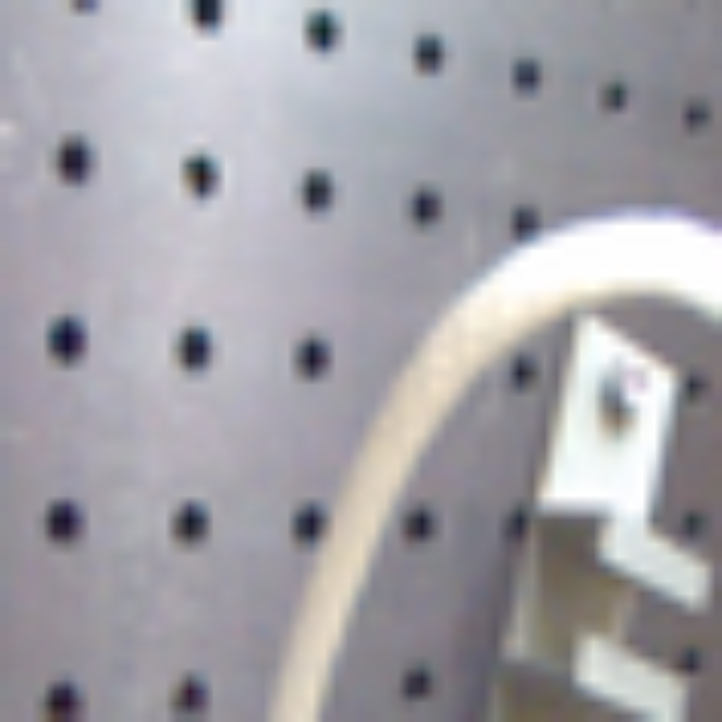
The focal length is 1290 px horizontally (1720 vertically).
Input: Taking depth into account, what's the distance between the spot at pixel x=544, y=79 and the spot at pixel x=691, y=348?
Output: about 6.1 centimetres
Input: Tell me the distance between the camera and the spot at pixel x=152, y=422.
Output: about 23.7 centimetres
Input: How far from the camera would you say the spot at pixel x=544, y=79 is?
Output: about 27.9 centimetres
Input: Between the spot at pixel x=238, y=617 and the spot at pixel x=691, y=348, which is further from where the shot was taken?
Output: the spot at pixel x=691, y=348
